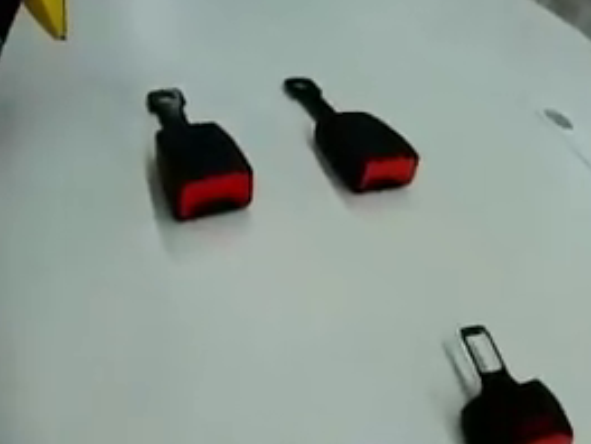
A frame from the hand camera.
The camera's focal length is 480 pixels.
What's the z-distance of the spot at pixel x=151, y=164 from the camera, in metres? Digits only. 0.322
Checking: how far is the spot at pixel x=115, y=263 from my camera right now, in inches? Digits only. 10.0
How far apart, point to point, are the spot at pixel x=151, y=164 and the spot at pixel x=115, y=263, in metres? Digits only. 0.092
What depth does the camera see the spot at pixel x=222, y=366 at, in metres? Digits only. 0.220
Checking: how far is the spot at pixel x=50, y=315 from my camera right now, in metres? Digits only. 0.223
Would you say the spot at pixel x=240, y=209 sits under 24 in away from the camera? Yes.
